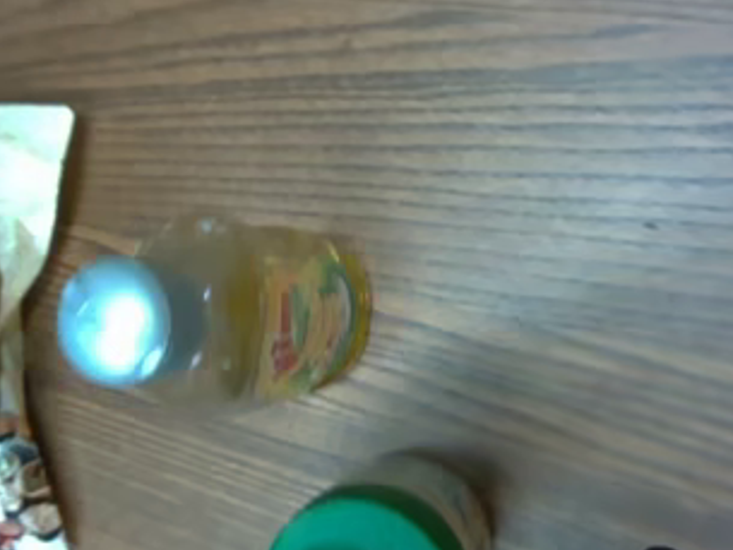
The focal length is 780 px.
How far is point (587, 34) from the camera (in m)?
0.301
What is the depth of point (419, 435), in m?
0.322
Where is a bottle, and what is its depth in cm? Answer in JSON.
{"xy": [210, 323], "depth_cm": 20.7}
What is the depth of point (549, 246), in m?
0.305
